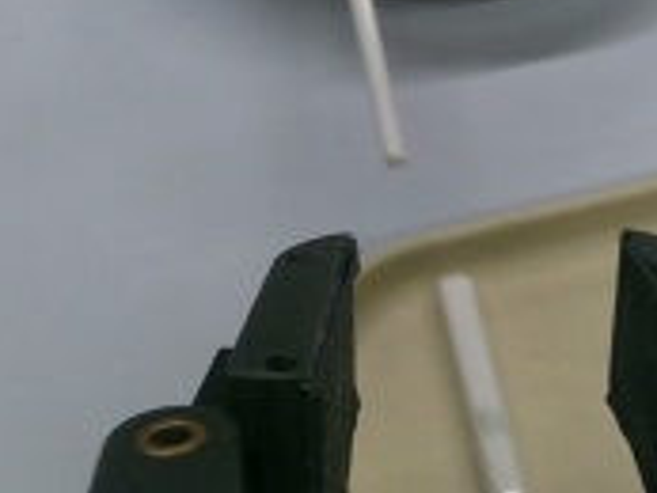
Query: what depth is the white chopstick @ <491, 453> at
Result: 6 inches
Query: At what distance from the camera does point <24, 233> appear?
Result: 8 inches
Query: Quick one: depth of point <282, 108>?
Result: 8 inches
